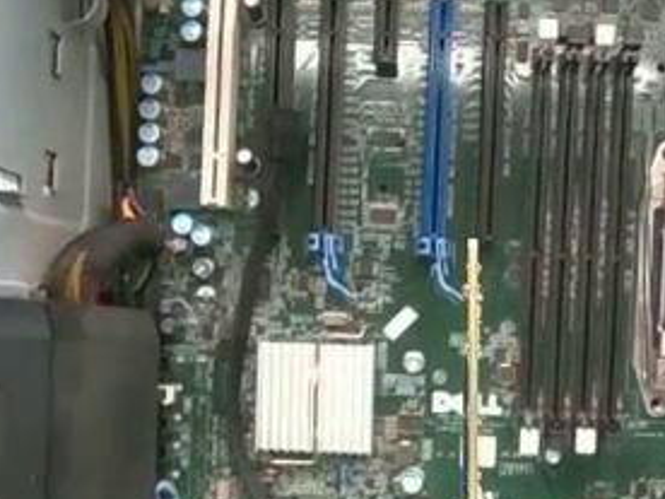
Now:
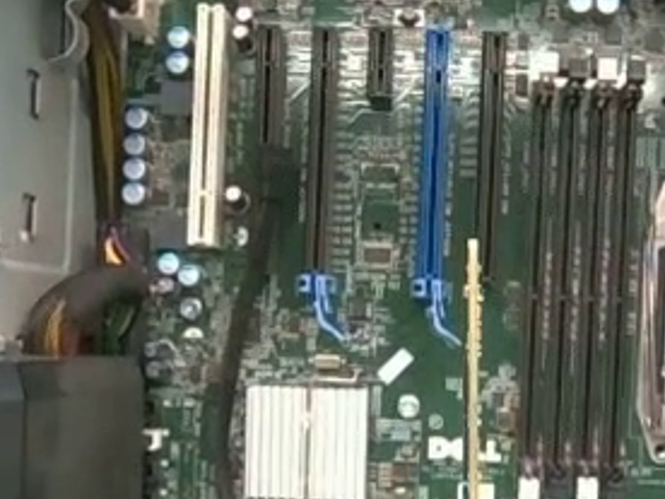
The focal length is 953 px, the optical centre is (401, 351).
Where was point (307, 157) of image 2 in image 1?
[315, 122]
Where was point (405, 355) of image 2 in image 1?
[410, 312]
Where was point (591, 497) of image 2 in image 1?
[589, 448]
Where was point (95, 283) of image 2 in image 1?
[113, 236]
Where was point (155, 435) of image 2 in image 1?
[169, 390]
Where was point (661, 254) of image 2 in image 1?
[656, 214]
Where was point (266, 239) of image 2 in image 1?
[276, 200]
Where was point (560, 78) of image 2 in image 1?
[559, 45]
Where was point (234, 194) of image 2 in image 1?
[246, 156]
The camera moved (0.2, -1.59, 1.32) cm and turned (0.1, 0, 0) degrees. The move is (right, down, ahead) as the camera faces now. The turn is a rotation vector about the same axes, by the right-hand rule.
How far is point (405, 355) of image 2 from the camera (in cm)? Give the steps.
Same point in image 1: (410, 312)
Lens distortion: small
Corrected for the turn = (410, 312) rotated by (-0.1, 0, 0) degrees = (410, 314)
Shift in y = 314 − 355 = -41 px
Pixels from centre = 314 − 351 = -37 px
Depth = (focal length × move down − pixels from centre × move ahead) ÷ shift = (953 × (-1.59) − (-37) × 1.32) ÷ (-41) = (-1515.27 − (-48.84)) ÷ (-41) = -1466.43 ÷ (-41) = 35.8 cm
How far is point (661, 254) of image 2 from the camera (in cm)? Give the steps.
Same point in image 1: (656, 214)
Lens distortion: small
Corrected for the turn = (656, 214) rotated by (-0.1, 0, 0) degrees = (656, 216)
Shift in y = 216 − 254 = -38 px
Pixels from centre = 216 − 351 = -135 px
Depth = (focal length × move down − pixels from centre × move ahead) ÷ shift = (953 × (-1.59) − (-135) × 1.32) ÷ (-38) = (-1515.27 − (-178.2)) ÷ (-38) = -1337.07 ÷ (-38) = 35.2 cm
